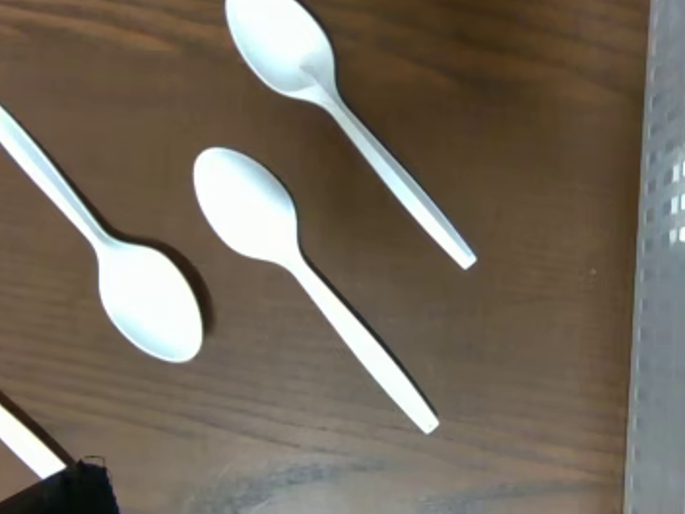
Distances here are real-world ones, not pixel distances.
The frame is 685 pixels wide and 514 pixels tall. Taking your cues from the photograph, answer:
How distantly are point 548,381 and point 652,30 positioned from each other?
0.176 metres

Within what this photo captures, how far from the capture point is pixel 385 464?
0.949 ft

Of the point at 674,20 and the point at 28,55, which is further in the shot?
the point at 28,55

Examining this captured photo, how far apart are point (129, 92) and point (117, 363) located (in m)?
0.128

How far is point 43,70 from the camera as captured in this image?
1.029ft

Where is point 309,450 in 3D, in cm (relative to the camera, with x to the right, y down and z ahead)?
(-1.5, 9.0, 29.2)

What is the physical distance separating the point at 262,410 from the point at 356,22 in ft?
0.622

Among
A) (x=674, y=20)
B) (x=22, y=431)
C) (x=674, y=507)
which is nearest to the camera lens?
(x=674, y=507)

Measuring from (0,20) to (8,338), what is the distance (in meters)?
0.151

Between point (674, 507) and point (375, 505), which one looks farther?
point (375, 505)

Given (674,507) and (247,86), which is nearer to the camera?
(674,507)

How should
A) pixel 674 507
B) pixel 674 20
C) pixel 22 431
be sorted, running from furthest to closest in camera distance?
pixel 22 431 > pixel 674 20 > pixel 674 507

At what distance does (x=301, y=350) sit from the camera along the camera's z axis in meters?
0.296

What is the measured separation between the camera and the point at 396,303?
0.295 m

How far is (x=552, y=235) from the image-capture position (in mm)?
293

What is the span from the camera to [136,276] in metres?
0.301

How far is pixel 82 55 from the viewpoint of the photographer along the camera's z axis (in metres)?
0.313

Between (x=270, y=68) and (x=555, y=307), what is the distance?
0.576ft

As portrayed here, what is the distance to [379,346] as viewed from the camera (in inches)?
11.56

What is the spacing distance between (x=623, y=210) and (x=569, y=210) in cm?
2.7

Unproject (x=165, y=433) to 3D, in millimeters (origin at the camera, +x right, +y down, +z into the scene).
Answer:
(-81, 82, 296)

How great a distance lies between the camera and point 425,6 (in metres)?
0.306

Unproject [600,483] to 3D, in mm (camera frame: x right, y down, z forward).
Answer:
(121, 107, 282)
